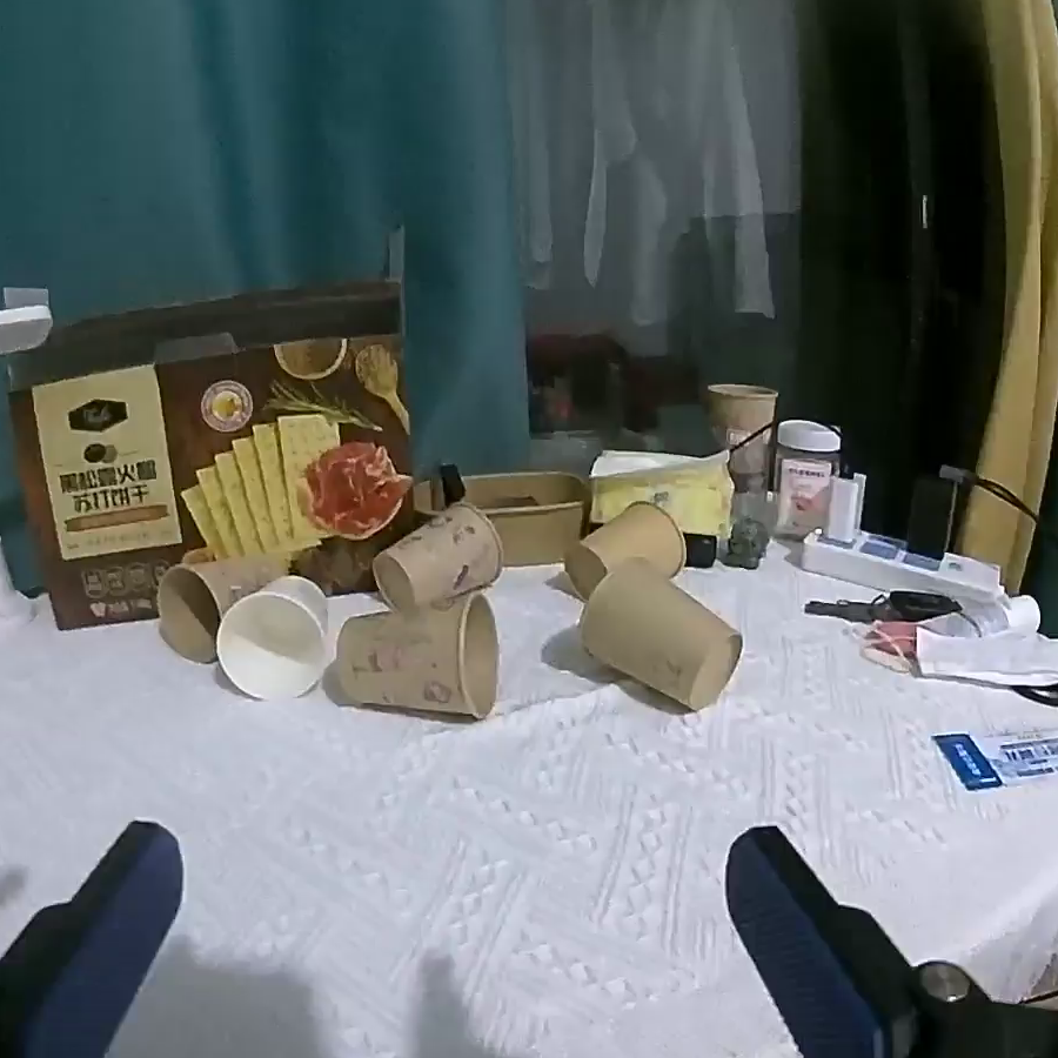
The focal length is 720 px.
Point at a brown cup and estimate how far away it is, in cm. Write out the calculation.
Location: (644, 625)
Opposite edges: (593, 592), (725, 682)
Span in the image = √((725 - 593)² + (682 - 592)²) = 160 px
Physical span ≈ 9.7 cm
Distance = focal length · physical span / span in the image = 720 · 9.7 / 160 = 43.6 cm
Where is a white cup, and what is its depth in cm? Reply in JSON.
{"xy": [272, 641], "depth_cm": 45.9}
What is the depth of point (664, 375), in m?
1.240
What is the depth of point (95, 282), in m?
0.555
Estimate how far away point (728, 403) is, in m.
0.665
